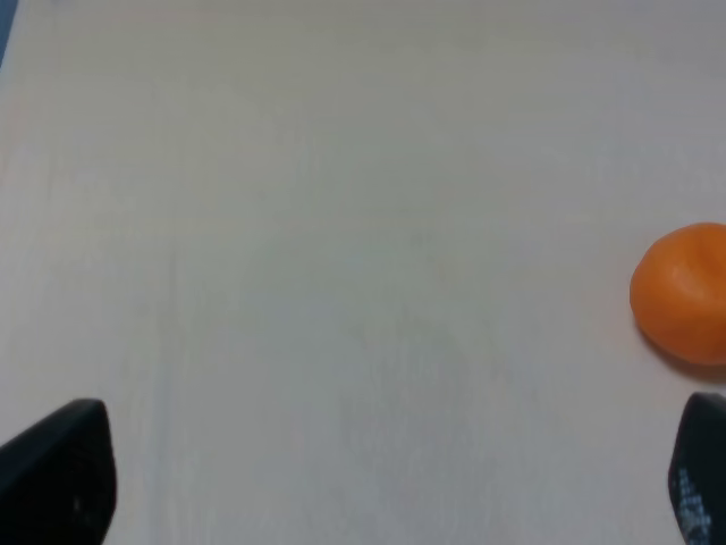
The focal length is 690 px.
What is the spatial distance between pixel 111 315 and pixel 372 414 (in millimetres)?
160

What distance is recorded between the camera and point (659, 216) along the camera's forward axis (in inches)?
17.04

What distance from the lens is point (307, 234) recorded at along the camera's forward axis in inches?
16.77

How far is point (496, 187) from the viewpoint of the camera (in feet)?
1.458

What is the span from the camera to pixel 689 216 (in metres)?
0.433

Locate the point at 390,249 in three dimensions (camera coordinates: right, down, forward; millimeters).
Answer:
(18, -12, 421)

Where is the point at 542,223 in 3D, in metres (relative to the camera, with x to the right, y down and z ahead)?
(0.113, -0.029, 0.430)

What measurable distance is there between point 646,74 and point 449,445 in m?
0.313

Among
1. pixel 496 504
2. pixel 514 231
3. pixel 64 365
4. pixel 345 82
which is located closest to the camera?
pixel 496 504

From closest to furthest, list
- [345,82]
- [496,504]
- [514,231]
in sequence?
1. [496,504]
2. [514,231]
3. [345,82]

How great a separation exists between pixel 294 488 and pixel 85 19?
39.4 centimetres

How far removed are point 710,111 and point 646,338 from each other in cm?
19.2

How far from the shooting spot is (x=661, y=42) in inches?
20.36

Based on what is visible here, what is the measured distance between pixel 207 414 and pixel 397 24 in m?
0.328

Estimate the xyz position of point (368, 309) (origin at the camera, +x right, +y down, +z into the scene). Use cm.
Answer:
(0.4, 2.3, 39.8)

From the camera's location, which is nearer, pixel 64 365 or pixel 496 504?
pixel 496 504

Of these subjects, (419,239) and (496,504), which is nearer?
(496,504)

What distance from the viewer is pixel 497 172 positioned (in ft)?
1.482

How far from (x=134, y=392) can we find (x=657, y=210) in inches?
12.98

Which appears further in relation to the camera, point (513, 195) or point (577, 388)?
point (513, 195)

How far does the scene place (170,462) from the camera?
352 millimetres

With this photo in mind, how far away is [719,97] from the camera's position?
48.8 cm

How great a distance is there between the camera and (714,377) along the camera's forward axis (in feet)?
1.229
